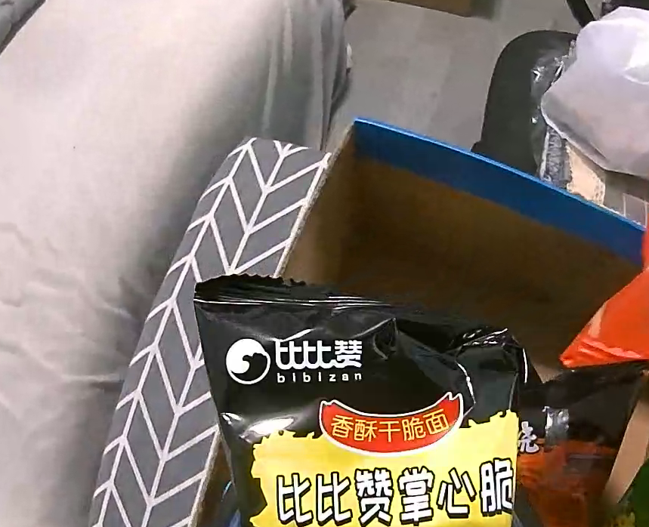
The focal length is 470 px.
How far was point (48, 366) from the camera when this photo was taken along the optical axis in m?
0.532

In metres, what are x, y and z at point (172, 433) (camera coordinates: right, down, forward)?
(-0.089, 0.093, 0.244)

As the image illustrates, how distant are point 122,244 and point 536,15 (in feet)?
4.787

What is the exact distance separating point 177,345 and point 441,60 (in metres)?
1.231

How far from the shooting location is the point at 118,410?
0.251m

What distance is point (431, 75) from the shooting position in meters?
1.205

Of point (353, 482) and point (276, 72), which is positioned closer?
point (353, 482)

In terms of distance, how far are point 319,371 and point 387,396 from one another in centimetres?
1.6

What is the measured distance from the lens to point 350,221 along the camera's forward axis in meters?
0.231

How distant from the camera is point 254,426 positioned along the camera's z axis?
98mm

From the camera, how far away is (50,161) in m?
0.640

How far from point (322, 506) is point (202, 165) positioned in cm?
66.4

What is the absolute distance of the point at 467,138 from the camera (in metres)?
1.119

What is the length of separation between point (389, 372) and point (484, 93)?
1.258 metres

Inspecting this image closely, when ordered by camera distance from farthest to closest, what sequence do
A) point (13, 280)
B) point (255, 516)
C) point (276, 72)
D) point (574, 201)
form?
point (276, 72)
point (13, 280)
point (574, 201)
point (255, 516)

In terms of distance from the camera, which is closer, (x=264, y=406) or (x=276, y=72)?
(x=264, y=406)

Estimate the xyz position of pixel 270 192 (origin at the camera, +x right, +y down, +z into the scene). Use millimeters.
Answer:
(-34, -46, 294)

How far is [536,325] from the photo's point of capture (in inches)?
9.78

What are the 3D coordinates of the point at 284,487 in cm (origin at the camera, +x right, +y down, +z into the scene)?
(-1.0, 4.8, 9.3)

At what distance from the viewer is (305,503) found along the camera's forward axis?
0.091m

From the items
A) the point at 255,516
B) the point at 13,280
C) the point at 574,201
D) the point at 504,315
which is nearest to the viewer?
the point at 255,516

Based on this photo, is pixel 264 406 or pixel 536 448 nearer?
pixel 264 406

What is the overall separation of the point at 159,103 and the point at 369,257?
54.5 centimetres
